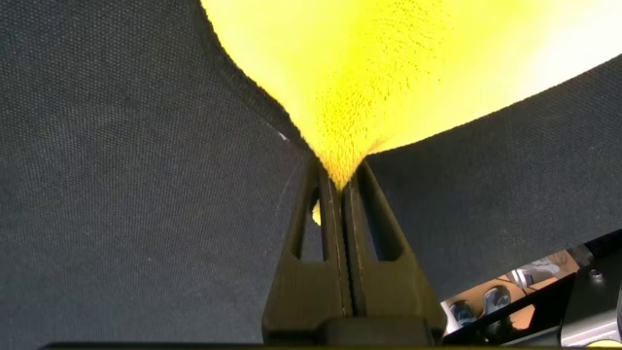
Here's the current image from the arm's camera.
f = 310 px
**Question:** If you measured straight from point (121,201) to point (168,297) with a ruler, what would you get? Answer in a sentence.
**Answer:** The Euclidean distance from point (121,201) to point (168,297) measures 9.8 centimeters.

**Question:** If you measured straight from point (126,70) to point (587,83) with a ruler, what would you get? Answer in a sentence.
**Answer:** The Euclidean distance from point (126,70) to point (587,83) measures 27.0 centimeters.

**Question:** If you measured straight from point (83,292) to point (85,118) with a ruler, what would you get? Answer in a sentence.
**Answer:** The Euclidean distance from point (83,292) to point (85,118) measures 15.5 centimeters.

